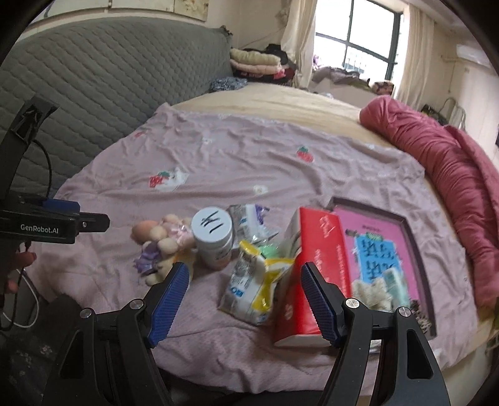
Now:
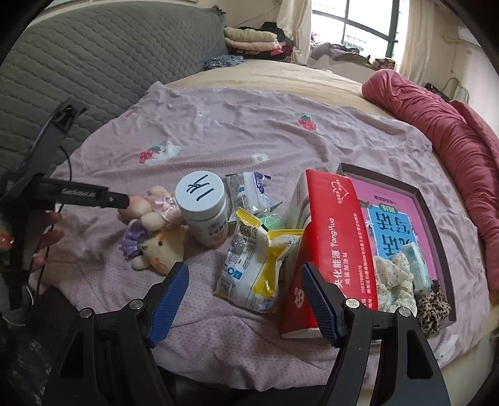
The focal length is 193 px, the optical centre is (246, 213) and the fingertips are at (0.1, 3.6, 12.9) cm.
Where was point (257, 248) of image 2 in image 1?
[256, 273]
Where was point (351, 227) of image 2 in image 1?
[334, 257]
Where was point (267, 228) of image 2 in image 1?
[265, 256]
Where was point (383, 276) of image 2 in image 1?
[363, 297]
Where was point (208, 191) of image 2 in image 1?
[218, 225]
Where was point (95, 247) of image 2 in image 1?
[110, 263]
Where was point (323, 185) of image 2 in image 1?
[313, 222]
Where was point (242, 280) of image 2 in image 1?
[243, 297]
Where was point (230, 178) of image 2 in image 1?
[234, 208]
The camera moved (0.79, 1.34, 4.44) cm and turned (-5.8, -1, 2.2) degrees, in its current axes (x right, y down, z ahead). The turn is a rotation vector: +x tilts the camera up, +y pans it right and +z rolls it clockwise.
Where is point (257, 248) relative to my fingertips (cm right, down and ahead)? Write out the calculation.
In image 1: (256, 273)
Lens distortion: small
Without the rotation = (256, 273) rotated by (5.8, 1, -2.2) degrees = (261, 252)
Parallax in x = 261 - 257 = 4 px, too small to triangulate
Depth ≈ 19.3 cm
Right of the camera = (x - centre x) · depth / focal length = (257 - 246) · 19.3 / 193 = 1.1 cm
Down from the camera = (y - centre y) · depth / focal length = (248 - 213) · 19.3 / 193 = 3.5 cm
From the fingertips = (right, down, depth) - fingertips = (1.1, 3.5, 19.3) - (0.1, 3.6, 12.9) = (1.0, -0.1, 6.4) cm
Between the fingers? no
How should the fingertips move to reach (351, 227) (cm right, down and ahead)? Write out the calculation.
In image 1: (334, 257)
Lens distortion: too large to triangulate
Depth ≈ 16.9 cm
Right of the camera ≈ 10.3 cm
Down from the camera ≈ 1.3 cm
From the fingertips = (right, down, depth) - fingertips = (10.3, 1.3, 16.9) - (0.1, 3.6, 12.9) = (10.2, -2.3, 4.0) cm
Between the fingers? no
